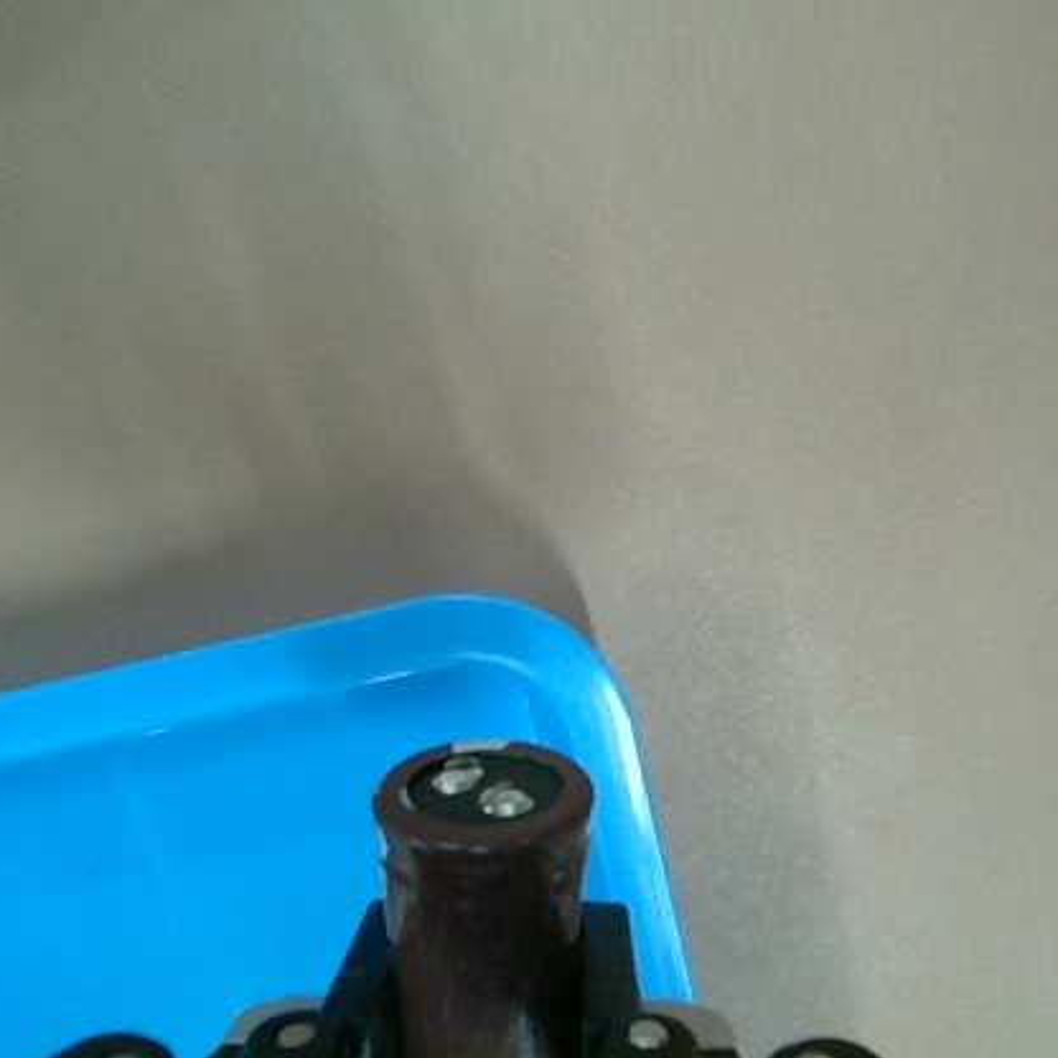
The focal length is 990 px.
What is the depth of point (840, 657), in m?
0.237
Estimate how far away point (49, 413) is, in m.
0.216
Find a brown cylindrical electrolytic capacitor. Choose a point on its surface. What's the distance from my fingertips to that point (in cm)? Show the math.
Where the fingertips would meet: pixel (495, 993), depth ≈ 16.4 cm
Brown cylindrical electrolytic capacitor: pixel (484, 820), depth ≈ 13.0 cm
Forward = object depth − fingertip depth = 13.0 − 16.4 = -3.4 cm
Right of the fingertips ≈ 0.1 cm
Down from the fingertips ≈ -3.6 cm
Straight-line distance = √(forward² + right² + down²) = √((-3.4)² + 0.1² + (-3.6)²) = 5.0 cm
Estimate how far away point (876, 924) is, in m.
0.259
